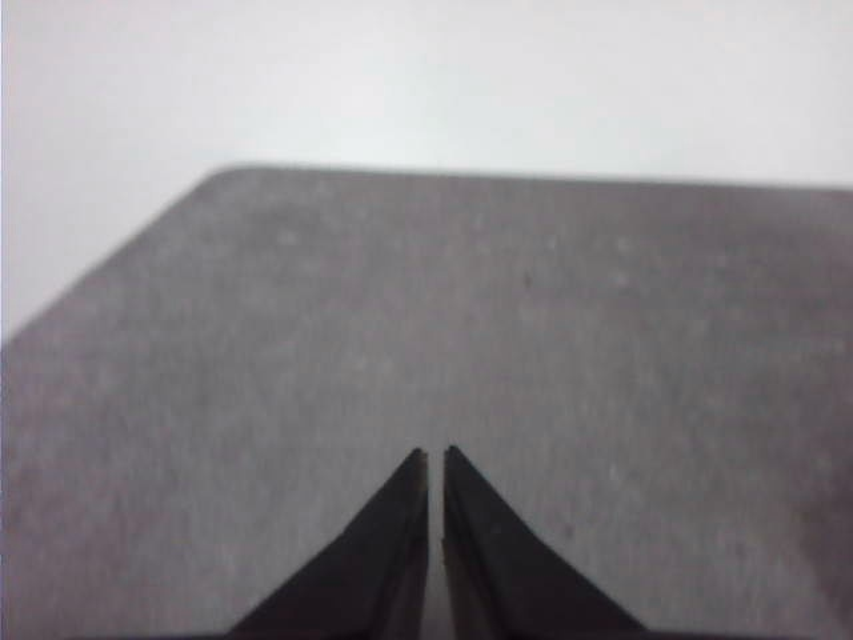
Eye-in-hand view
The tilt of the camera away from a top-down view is 59°.
